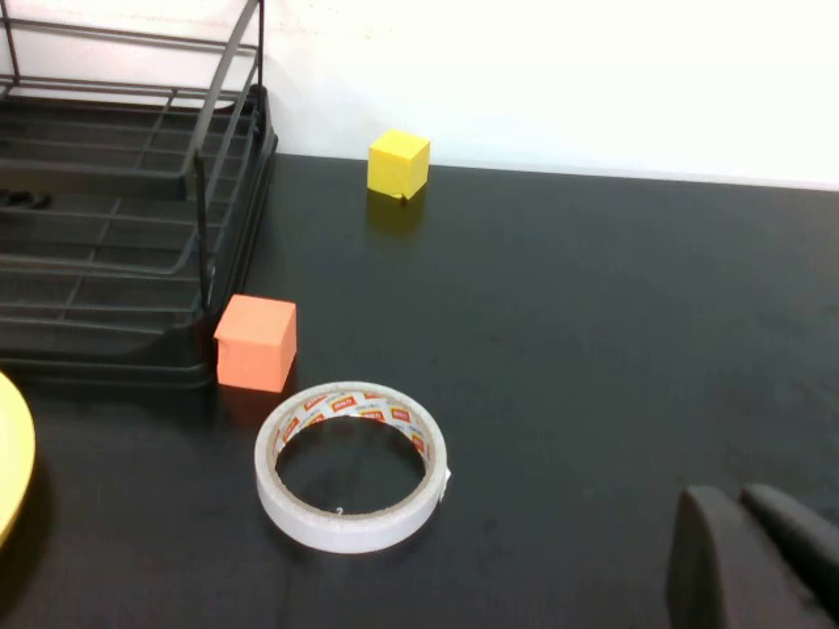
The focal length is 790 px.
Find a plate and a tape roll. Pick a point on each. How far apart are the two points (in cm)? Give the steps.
Plate: pixel (21, 475), depth ~ 35.5 cm
Tape roll: pixel (321, 530), depth ~ 36.3 cm
Difference in the image plane ~ 13.4 cm
Depth difference = 36.3 - 35.5 = 0.8 cm
Straight-line distance = sqrt(difference in the image plane**2 + depth difference**2) = sqrt(13.4**2 + 0.8**2) = 13.4 cm
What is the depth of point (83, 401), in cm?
42.4
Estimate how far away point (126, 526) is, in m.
0.37
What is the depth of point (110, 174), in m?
0.34
